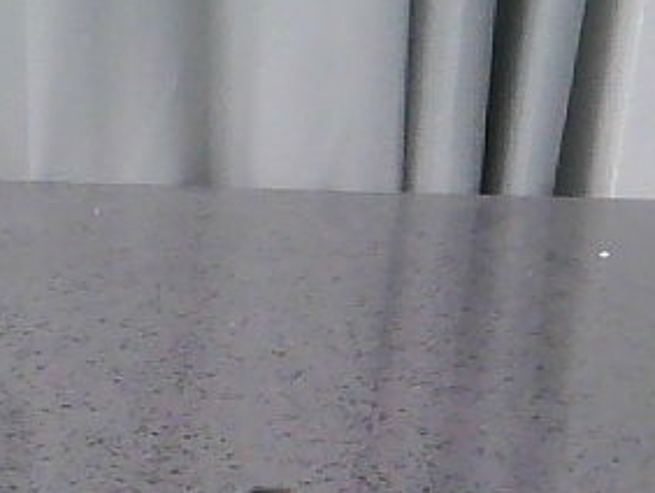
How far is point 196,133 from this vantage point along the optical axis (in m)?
0.708

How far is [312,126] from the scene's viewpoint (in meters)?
0.710

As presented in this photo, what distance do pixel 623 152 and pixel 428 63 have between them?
13.7 cm

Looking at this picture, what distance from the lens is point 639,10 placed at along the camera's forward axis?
70.3cm

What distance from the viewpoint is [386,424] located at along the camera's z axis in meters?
0.402

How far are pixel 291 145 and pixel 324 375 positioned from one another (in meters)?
0.298

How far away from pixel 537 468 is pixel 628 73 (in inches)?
15.66

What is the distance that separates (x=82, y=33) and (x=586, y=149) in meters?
0.327

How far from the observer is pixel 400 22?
2.261 ft

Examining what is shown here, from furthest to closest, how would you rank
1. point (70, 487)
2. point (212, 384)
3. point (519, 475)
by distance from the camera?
point (212, 384) → point (519, 475) → point (70, 487)

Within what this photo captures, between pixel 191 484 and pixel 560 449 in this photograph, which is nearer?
pixel 191 484

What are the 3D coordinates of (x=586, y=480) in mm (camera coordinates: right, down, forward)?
(83, 75, 374)

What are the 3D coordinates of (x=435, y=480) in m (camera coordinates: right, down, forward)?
(0.034, 0.075, 0.366)

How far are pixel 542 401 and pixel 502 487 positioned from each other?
72 millimetres

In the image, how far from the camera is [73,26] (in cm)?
66.6

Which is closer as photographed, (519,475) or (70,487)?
(70,487)

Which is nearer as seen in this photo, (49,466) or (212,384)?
(49,466)

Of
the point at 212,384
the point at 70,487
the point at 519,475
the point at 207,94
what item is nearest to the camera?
the point at 70,487

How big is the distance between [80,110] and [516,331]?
31.8 cm

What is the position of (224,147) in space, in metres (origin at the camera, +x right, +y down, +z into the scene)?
(-0.065, -0.062, 0.717)

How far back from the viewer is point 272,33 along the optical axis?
2.266 feet

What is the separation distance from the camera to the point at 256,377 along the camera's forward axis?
0.431 metres

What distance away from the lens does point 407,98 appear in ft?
2.346
